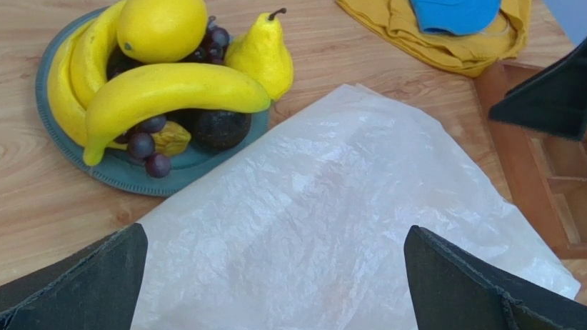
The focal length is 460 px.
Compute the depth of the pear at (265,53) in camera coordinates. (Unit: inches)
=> Roughly 16.9 in from the viewpoint.
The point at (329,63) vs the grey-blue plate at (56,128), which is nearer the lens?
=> The grey-blue plate at (56,128) is nearer the lens.
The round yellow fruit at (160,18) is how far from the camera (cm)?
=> Depth: 37.2 cm.
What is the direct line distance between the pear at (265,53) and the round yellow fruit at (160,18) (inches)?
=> roughly 4.0 in
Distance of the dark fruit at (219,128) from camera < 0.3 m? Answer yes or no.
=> No
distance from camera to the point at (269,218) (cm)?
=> That's 41.6 cm.
